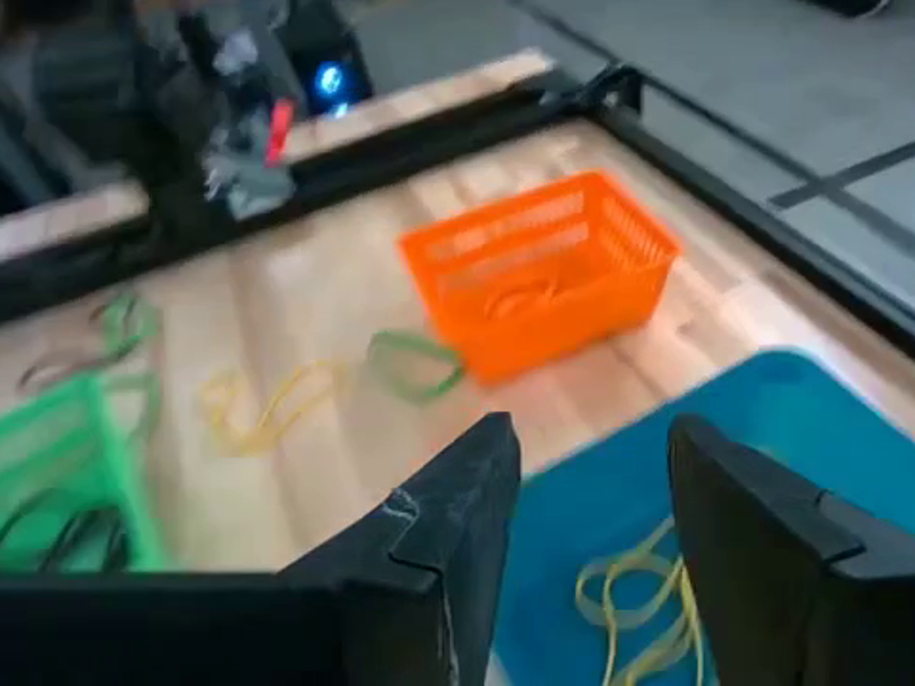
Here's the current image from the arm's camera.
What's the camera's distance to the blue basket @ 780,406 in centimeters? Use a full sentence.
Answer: In this image, the depth of the blue basket @ 780,406 is roughly 30.3 centimetres.
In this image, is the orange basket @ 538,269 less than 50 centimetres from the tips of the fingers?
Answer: Yes
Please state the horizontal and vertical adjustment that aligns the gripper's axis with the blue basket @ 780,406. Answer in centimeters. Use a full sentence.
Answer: The alignment correction needed for the blue basket @ 780,406 in the tool frame is 10.5 centimetres right and 8.3 centimetres down.
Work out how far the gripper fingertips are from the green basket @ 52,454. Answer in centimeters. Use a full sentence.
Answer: The gap from the gripper tips to the green basket @ 52,454 is around 38.5 centimetres.
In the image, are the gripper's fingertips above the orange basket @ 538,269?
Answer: No.
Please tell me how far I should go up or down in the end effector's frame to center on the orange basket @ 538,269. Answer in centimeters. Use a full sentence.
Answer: For the arm to point straight at the orange basket @ 538,269, its up/down shift in the gripper's frame is 5.6 centimetres down.
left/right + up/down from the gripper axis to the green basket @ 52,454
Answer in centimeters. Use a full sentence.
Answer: The alignment correction needed for the green basket @ 52,454 in gripper coordinates is 29.4 centimetres left and 13.2 centimetres down.
